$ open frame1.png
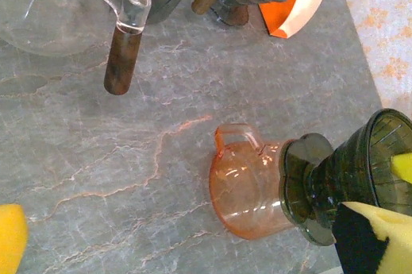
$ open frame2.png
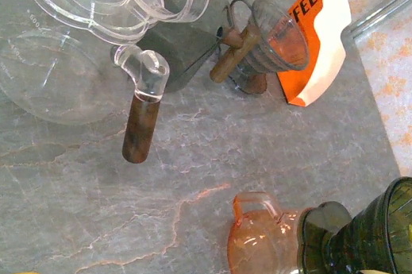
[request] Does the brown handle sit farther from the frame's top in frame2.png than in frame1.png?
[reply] yes
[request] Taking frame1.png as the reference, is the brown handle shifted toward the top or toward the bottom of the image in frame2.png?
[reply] toward the bottom
